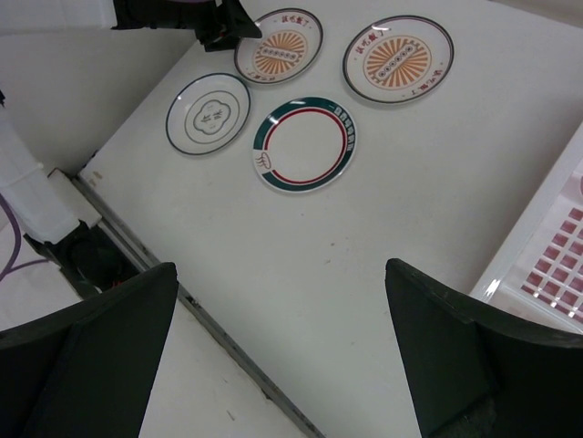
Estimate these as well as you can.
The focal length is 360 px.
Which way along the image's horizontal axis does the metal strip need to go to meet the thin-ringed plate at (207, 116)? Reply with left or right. Right.
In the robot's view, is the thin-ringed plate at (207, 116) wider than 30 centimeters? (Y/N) N.
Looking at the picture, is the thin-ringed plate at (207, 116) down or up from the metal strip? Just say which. Up.
